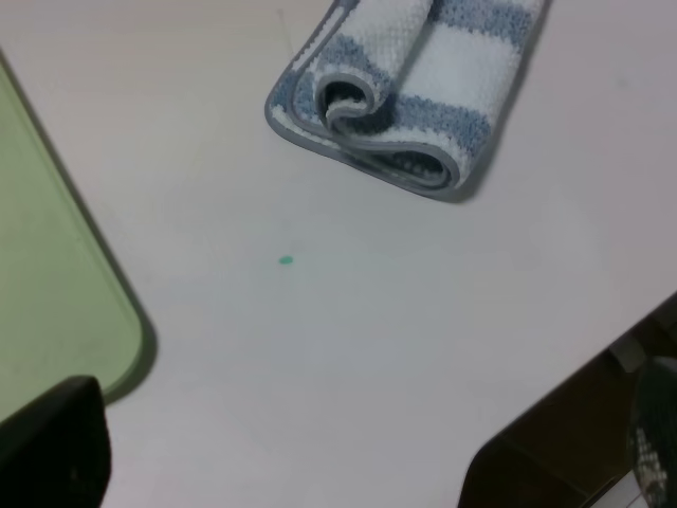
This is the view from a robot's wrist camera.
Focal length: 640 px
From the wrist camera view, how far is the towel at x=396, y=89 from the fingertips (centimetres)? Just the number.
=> 37.1
